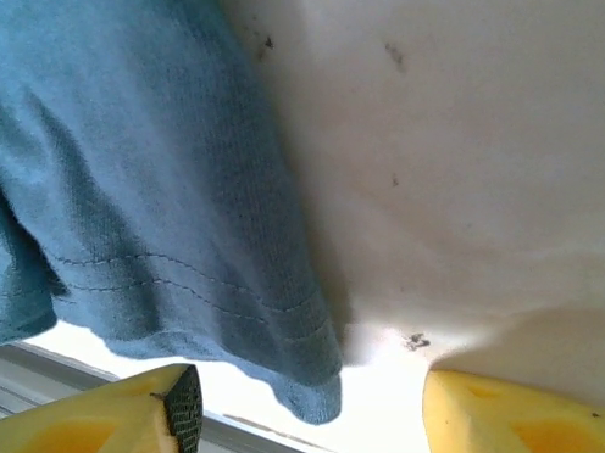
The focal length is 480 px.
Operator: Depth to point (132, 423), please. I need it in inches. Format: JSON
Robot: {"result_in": 2.8}
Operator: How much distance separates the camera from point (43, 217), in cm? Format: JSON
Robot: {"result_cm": 10.5}
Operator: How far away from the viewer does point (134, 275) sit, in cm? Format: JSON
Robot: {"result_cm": 10.2}
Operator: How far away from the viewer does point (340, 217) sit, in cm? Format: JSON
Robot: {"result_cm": 7.7}
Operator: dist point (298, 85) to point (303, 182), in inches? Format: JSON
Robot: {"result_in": 0.6}
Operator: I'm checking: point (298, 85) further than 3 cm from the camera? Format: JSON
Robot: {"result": true}
